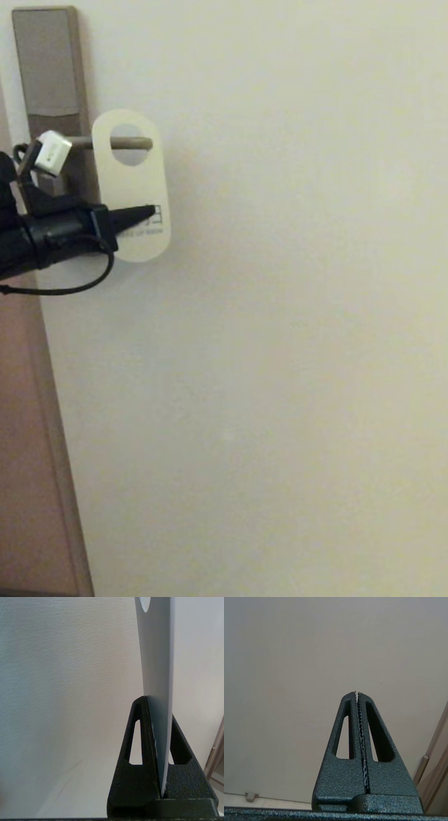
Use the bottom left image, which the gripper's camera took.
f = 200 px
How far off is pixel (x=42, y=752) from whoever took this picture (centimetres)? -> It's about 18.3 cm away.
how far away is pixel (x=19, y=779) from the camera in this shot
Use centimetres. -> The depth is 17.6 cm.
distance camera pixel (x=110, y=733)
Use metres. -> Approximately 0.247 m.
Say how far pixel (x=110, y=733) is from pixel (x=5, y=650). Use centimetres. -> 14.8 cm
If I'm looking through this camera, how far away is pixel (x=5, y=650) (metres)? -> That's 0.130 m.
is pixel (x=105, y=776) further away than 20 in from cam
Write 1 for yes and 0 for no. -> 0
